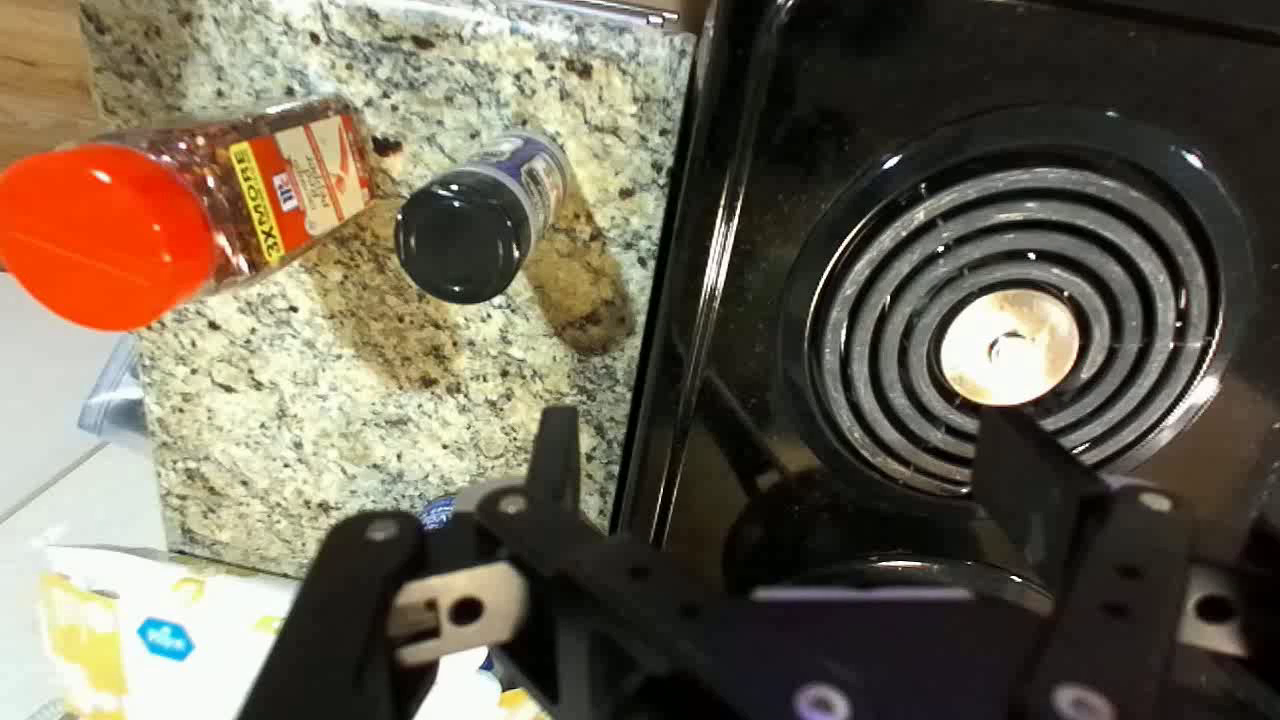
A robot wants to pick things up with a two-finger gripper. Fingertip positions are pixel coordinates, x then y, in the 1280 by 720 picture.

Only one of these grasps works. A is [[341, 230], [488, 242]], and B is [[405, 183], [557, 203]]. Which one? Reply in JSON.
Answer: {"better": "B", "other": "finger_hits_object"}

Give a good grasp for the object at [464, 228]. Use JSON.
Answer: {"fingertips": [[415, 155], [541, 286]]}

